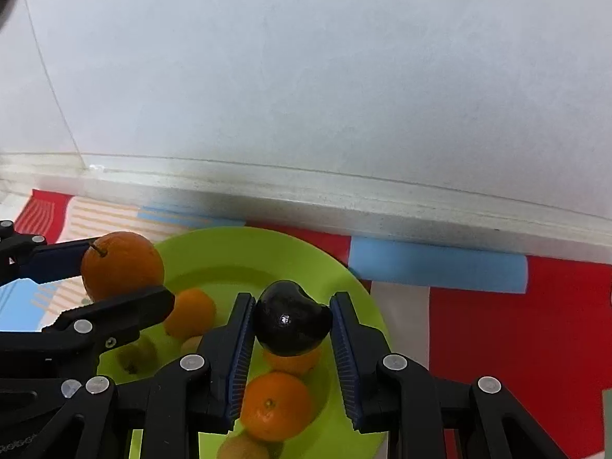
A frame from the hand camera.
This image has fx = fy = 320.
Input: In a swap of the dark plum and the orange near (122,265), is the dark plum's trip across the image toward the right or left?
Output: left
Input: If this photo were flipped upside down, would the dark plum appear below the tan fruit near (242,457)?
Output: yes
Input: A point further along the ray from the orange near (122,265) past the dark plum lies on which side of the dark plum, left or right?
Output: right
